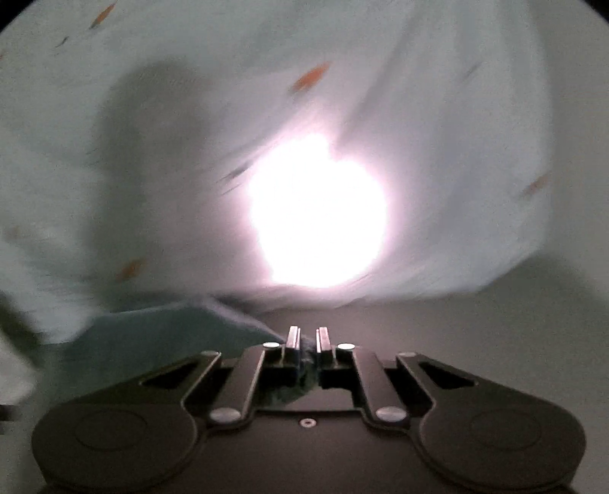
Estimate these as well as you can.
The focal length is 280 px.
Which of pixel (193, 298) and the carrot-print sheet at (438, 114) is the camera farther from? Pixel (193, 298), by depth.
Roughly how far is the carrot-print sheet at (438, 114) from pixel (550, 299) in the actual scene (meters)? approx 0.411 meters
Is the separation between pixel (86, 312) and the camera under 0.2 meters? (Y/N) N
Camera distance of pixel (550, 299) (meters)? Its depth is about 0.395 meters.
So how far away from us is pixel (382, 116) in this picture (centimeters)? Somewhere near 42.2 centimeters.
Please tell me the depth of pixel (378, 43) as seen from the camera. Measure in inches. Approximately 14.8 inches.
